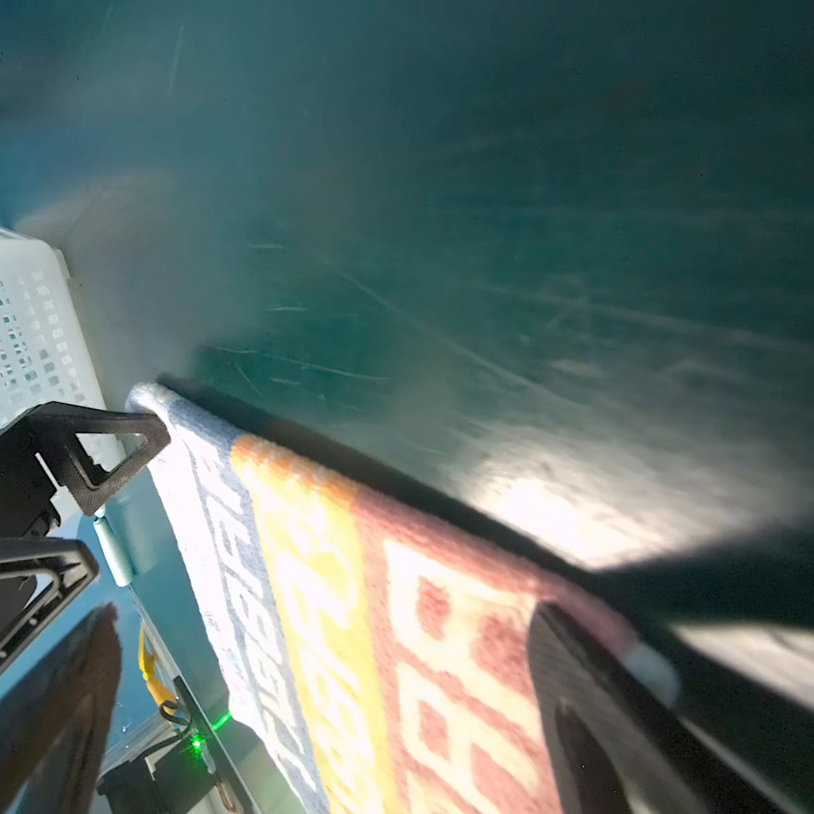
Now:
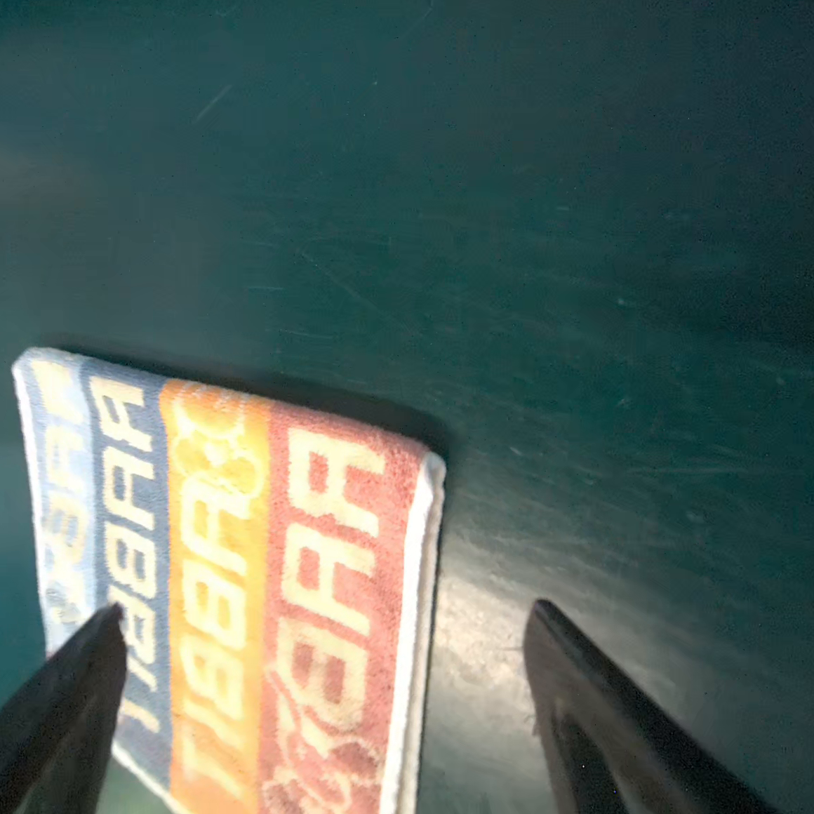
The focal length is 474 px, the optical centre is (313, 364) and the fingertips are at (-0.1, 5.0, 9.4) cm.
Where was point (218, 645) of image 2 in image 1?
[350, 750]
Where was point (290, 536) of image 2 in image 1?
[402, 677]
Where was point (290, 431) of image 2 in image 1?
[386, 541]
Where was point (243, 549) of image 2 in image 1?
[351, 663]
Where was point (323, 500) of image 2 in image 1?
[442, 652]
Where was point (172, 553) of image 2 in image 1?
[284, 630]
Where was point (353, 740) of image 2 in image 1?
out of view
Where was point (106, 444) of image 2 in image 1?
[206, 494]
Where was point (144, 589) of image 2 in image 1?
[271, 652]
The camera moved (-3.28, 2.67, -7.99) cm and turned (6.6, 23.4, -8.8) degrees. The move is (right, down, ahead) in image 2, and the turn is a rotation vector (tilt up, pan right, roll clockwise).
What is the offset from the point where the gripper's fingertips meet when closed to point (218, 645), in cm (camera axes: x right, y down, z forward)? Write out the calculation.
Same point in image 1: (350, 750)
Lens distortion: small
Corrected for the turn = (350, 750) rotated by (-6.6, -23.4, 8.8) degrees = (64, 877)
Parallax in y = 877 - 645 = 232 px
Pixels from centre = 877 - 364 = 513 px
Depth = (focal length · move down - pixels from centre · move ahead) / parallax = (474 · 2.67 - 513 · (-7.99)) / 232 = (1265.58 - (-4098.87)) / 232 = 5364.45 / 232 = 23.1 cm
Right of the camera ≈ -4.6 cm
Down from the camera ≈ 12.9 cm
Offset = (right, down, depth) - fingertips = (-4.6, 12.9, 23.1) - (-0.1, 5.0, 9.4) = (-4.5, 7.9, 13.7) cm
If I closed now, would that point be between the fingertips? no
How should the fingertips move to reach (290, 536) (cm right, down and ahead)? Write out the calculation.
Same point in image 1: (402, 677)
Lens distortion: small
Corrected for the turn = (402, 677) rotated by (-6.6, -23.4, 8.8) degrees = (145, 769)
Parallax in y = 769 - 536 = 233 px
Pixels from centre = 769 - 364 = 405 px
Depth = (focal length · move down - pixels from centre · move ahead) / parallax = (474 · 2.67 - 405 · (-7.99)) / 233 = (1265.58 - (-3235.95)) / 233 = 4501.53 / 233 = 19.3 cm
Right of the camera ≈ -0.9 cm
Down from the camera ≈ 6.6 cm
Offset = (right, down, depth) - fingertips = (-0.9, 6.6, 19.3) - (-0.1, 5.0, 9.4) = (-0.8, 1.6, 9.9) cm
If I closed now, would that point be between the fingertips? no
